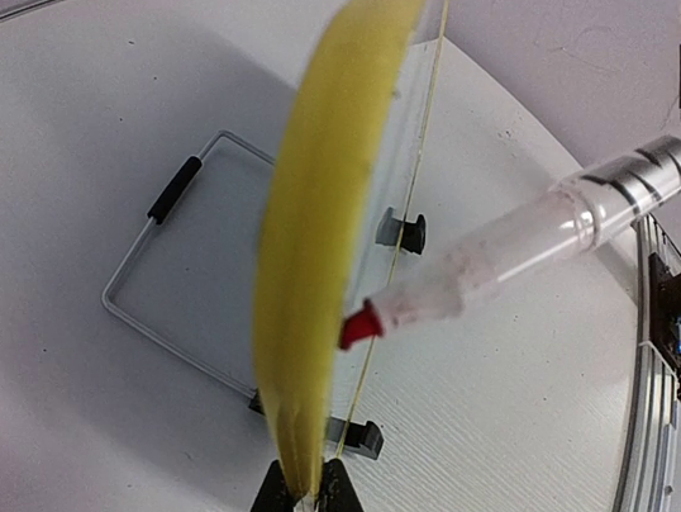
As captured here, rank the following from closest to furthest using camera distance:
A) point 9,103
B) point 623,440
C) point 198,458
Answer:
point 198,458 → point 9,103 → point 623,440

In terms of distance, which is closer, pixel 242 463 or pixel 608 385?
pixel 242 463

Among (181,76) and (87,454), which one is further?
(181,76)

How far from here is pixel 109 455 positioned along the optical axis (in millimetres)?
171

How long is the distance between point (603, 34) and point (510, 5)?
0.494 ft

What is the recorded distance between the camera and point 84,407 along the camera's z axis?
176 mm

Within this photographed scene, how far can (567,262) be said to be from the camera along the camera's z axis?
44.1 cm

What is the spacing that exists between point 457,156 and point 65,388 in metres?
0.403

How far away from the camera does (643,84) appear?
516 mm

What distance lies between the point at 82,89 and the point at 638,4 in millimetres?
701

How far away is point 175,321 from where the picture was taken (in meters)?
0.221

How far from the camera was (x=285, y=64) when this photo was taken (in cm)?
38.4

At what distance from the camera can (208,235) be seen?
0.257m

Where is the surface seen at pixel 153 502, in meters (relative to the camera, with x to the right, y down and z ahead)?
(-0.087, 0.118, 0.169)

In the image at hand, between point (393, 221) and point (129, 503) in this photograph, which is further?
point (393, 221)

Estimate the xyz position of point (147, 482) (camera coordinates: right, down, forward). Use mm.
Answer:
(-91, 109, 173)

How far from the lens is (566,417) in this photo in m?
0.323

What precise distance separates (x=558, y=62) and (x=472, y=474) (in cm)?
60.3

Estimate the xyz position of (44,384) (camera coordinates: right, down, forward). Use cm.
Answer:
(-14.4, 6.4, 17.1)

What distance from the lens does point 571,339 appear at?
37.8 cm

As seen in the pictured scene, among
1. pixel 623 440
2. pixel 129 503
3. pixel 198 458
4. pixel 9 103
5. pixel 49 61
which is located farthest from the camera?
pixel 623 440

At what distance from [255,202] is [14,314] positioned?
0.169 metres
